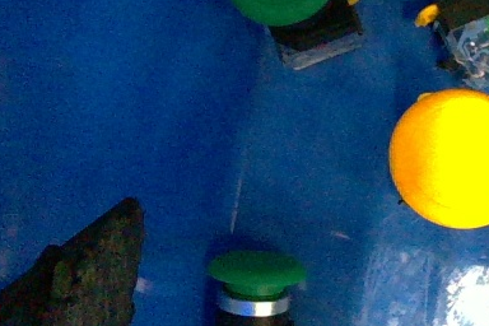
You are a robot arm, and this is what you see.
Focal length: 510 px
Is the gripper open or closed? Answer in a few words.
Can't tell from this view.
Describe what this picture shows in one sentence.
A close view of a blue surface with a round yellow-orange object on the right, two green-topped items at the top and bottom, and a dark shape in the lower left corner.
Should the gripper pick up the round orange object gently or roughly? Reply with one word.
Gently
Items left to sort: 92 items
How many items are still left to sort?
There are 92 items left to sort.
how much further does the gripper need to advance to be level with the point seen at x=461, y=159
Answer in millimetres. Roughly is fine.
35
